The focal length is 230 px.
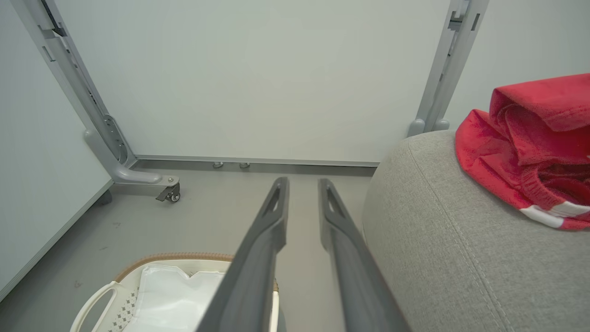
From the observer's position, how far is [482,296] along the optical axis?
19.3cm

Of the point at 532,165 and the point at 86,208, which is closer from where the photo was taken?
the point at 532,165

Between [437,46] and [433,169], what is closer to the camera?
[433,169]

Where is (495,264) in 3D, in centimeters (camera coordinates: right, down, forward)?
(18.7, 9.3, 20.2)

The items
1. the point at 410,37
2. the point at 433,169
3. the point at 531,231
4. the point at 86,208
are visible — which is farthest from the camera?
the point at 86,208

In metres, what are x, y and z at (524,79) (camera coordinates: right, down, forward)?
(0.590, -0.222, 0.548)

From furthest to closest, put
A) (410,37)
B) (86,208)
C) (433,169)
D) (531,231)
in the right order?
(86,208), (410,37), (433,169), (531,231)

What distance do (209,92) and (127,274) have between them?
48.2 cm

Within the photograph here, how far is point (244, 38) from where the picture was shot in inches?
21.82

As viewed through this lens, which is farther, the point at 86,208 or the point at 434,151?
the point at 86,208

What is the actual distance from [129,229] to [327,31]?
0.77m

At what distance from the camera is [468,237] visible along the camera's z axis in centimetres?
23.2

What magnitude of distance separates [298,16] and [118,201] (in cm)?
79.9

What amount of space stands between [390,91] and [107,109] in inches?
34.13

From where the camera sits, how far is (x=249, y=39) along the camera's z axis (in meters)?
0.56

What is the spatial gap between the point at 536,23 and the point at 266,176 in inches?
32.66

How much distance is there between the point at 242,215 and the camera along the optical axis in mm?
687

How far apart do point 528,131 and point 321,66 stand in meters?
0.46

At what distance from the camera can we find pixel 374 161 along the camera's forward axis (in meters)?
0.75

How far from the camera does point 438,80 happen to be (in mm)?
579

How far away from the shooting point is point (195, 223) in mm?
664

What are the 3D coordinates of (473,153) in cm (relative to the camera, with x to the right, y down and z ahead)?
(24.2, -1.6, 29.8)

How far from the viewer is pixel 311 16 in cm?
51.7
